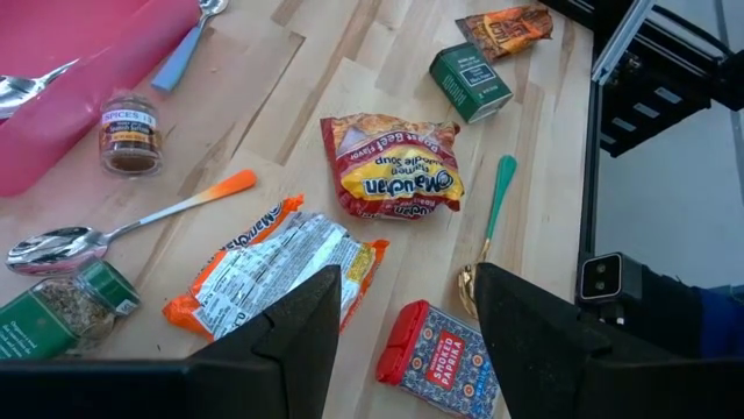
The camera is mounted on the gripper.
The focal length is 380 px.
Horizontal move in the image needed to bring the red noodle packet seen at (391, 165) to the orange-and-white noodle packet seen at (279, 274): left.
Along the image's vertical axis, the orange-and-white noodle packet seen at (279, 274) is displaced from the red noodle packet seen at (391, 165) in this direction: down.
